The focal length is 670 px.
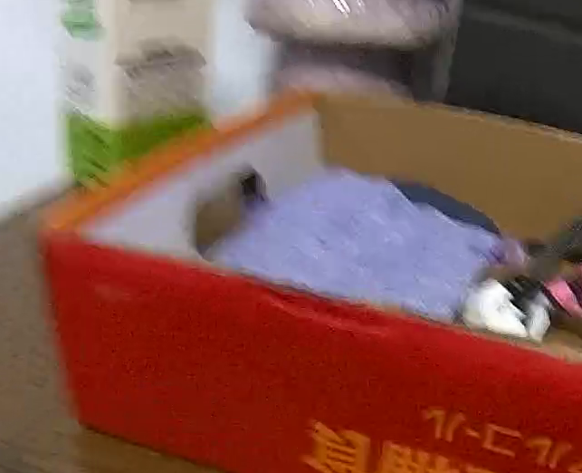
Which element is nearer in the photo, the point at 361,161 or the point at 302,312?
the point at 302,312

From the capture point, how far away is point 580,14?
1.114 ft

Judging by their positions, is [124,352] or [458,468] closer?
[458,468]

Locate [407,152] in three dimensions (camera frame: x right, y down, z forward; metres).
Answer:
(0.063, -0.047, 0.367)

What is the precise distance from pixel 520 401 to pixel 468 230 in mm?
138

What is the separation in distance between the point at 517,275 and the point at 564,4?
0.184 metres

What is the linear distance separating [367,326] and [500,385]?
33 millimetres

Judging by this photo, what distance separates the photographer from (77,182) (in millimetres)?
433

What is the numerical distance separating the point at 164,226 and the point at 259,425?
0.093m

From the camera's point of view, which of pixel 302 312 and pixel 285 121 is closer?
pixel 302 312

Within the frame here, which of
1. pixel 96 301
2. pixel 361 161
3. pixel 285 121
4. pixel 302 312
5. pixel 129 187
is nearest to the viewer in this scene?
pixel 302 312

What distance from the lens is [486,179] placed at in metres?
0.355

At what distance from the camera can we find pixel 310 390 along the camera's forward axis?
167 mm

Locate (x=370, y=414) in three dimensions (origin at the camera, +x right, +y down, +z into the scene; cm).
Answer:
(2.0, 4.4, 16.3)

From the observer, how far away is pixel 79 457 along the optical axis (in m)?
0.202

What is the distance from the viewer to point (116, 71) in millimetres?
370

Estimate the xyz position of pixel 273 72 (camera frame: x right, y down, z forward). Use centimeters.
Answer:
(-1.3, -11.2, 45.1)

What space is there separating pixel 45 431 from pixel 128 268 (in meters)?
0.080

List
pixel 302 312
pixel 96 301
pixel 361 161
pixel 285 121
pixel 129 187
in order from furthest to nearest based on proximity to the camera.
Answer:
pixel 361 161 > pixel 285 121 > pixel 129 187 > pixel 96 301 > pixel 302 312

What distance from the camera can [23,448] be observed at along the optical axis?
0.206m

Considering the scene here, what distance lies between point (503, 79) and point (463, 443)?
26.9cm

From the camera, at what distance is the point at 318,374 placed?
163 millimetres

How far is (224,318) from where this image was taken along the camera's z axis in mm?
167
